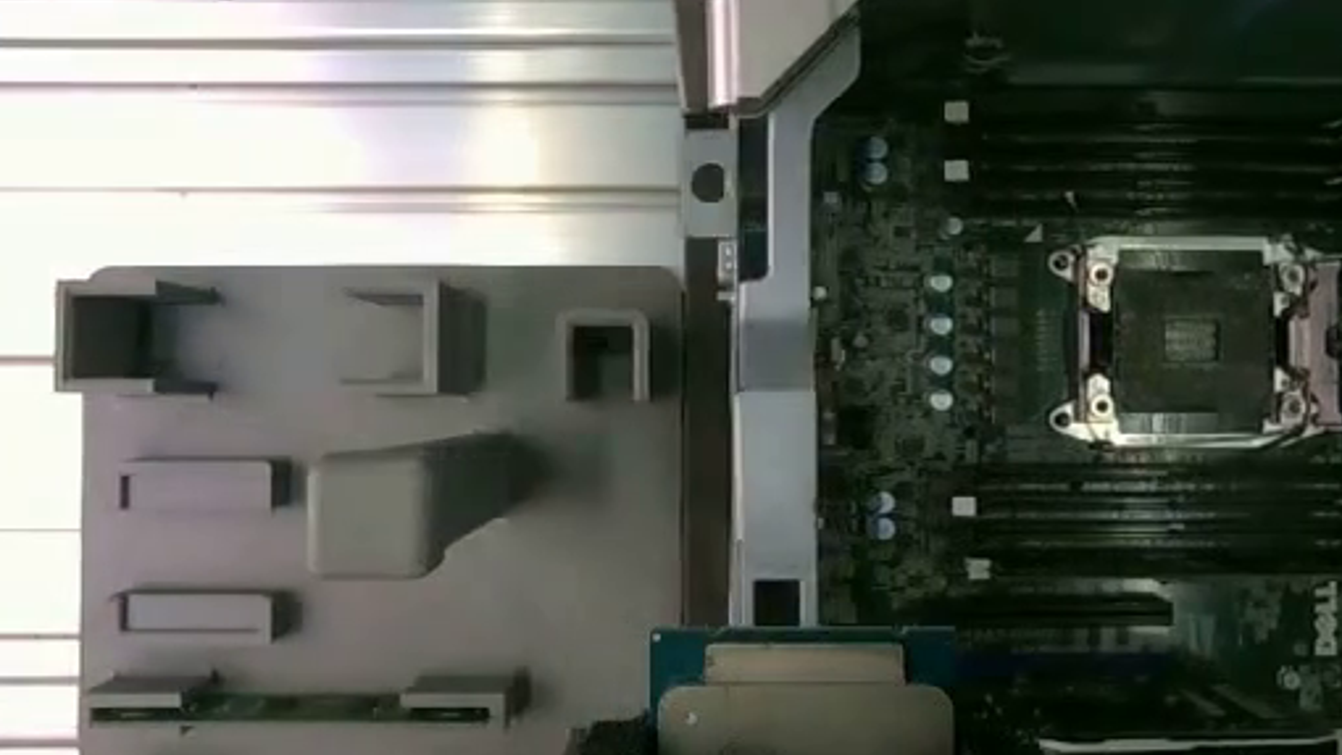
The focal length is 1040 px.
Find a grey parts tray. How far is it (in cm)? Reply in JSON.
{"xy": [385, 493], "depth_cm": 24.1}
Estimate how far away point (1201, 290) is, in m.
0.371
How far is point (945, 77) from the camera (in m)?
0.365
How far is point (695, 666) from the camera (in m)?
0.146
